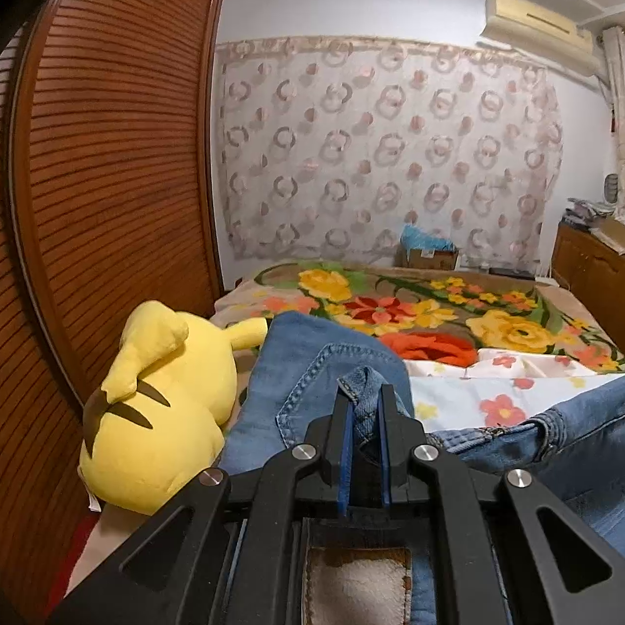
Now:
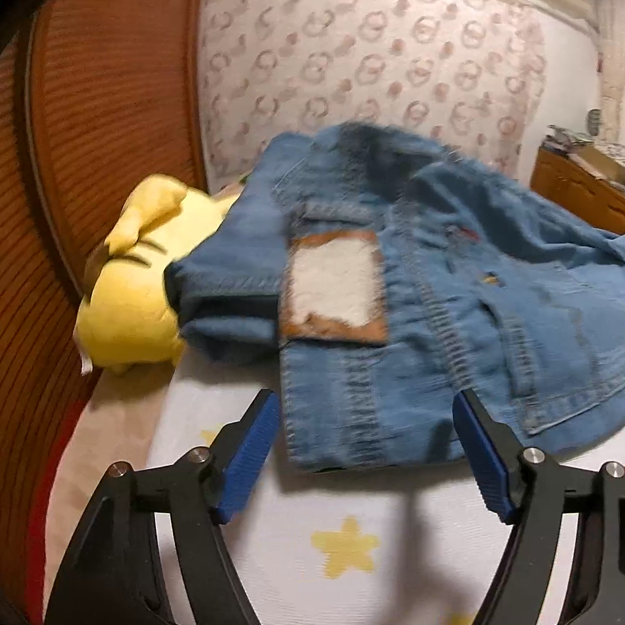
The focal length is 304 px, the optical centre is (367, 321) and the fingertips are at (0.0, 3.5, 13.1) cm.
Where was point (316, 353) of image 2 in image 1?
out of view
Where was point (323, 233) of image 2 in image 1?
[343, 548]
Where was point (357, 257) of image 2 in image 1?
[383, 583]
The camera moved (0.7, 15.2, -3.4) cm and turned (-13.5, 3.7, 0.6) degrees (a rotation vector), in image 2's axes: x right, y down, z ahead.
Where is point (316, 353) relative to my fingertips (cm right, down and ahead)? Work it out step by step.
Same point in image 1: out of view, so can't triangulate
Depth ≈ 14.5 cm
Right of the camera = (x - centre x) × depth / focal length = (316 - 367) × 14.5 / 304 = -2.4 cm
Down from the camera = (y - centre y) × depth / focal length = (353 - 321) × 14.5 / 304 = 1.5 cm
From the fingertips = (right, down, depth) - fingertips = (-2.4, 1.5, 14.5) - (0.0, 3.5, 13.1) = (-2.4, -2.0, 1.4) cm
If I closed now, would that point be between the fingertips? no
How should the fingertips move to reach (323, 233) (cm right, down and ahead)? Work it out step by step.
Same point in image 1: (343, 548)
Lens distortion: too large to triangulate
Depth ≈ 18.6 cm
Right of the camera ≈ -2.8 cm
Down from the camera ≈ -5.6 cm
From the fingertips = (right, down, depth) - fingertips = (-2.8, -5.6, 18.6) - (0.0, 3.5, 13.1) = (-2.8, -9.1, 5.5) cm
If I closed now, would that point be between the fingertips? no
